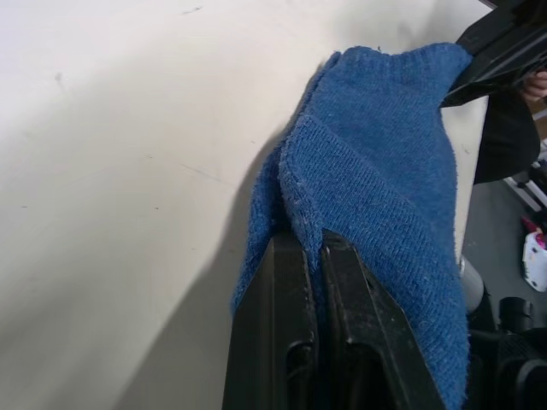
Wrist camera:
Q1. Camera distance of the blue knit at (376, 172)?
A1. The depth is 11.4 cm.

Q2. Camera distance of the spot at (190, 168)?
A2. The depth is 11.4 cm.

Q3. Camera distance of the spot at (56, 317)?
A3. The depth is 8.4 cm.

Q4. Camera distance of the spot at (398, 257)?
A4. The depth is 9.3 cm.

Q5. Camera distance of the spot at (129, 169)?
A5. The depth is 10.5 cm.

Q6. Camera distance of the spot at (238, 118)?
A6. The depth is 13.2 cm.

